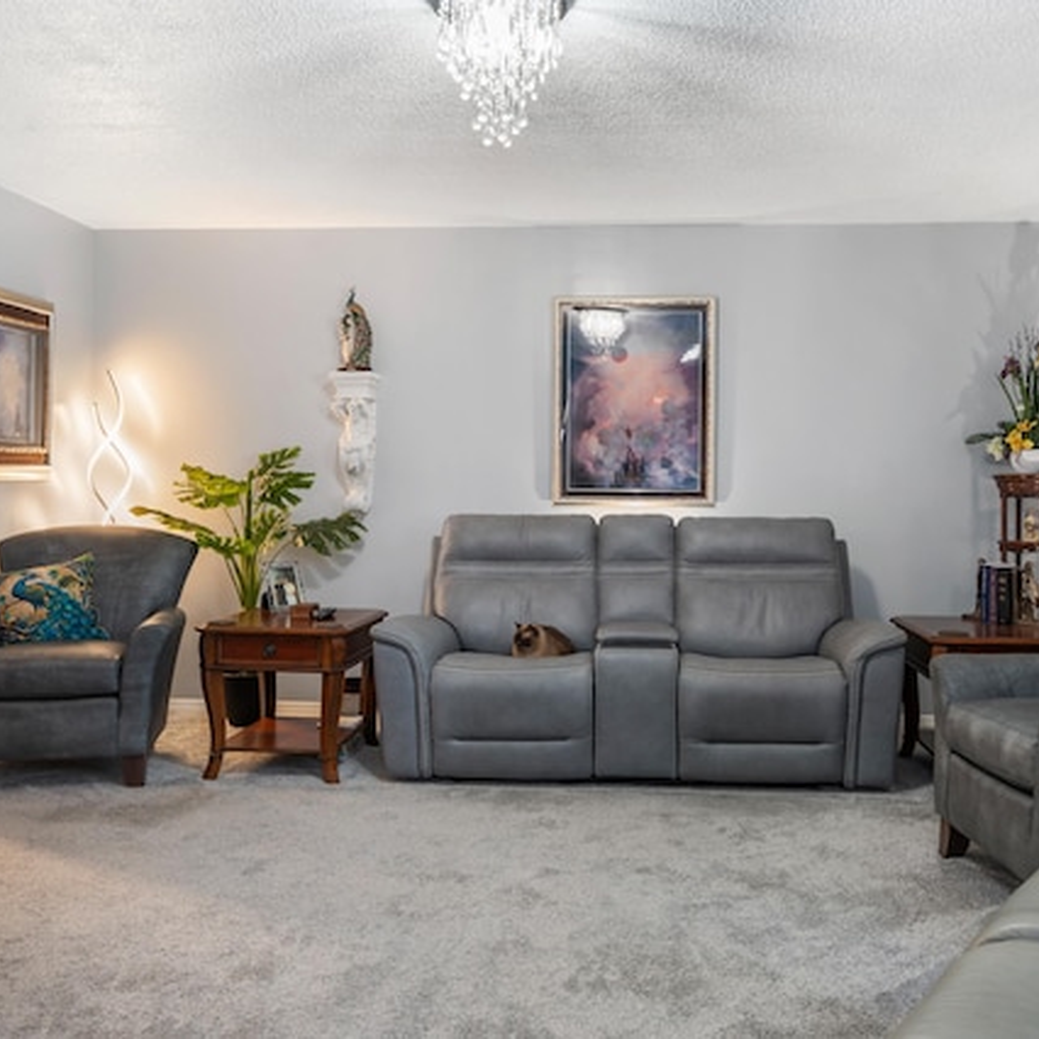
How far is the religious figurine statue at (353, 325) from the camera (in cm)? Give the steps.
Edge pixels: (354, 289), (354, 371)
Actual size ≈ 37.8 cm
Size in pixels = 371 - 289 = 82 px
Focal length ≈ 1090 px
Depth = focal length · actual size / size in pixels = 1090 · 37.8 / 82 = 502.5 cm
